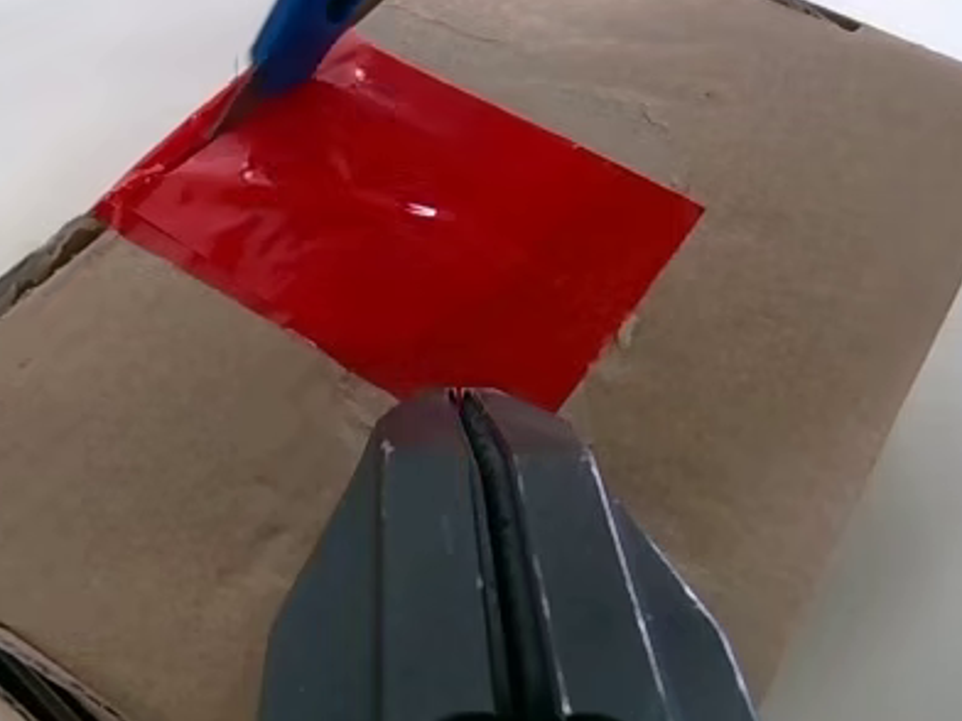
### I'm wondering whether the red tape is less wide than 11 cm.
yes

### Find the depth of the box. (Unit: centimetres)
9.6 cm

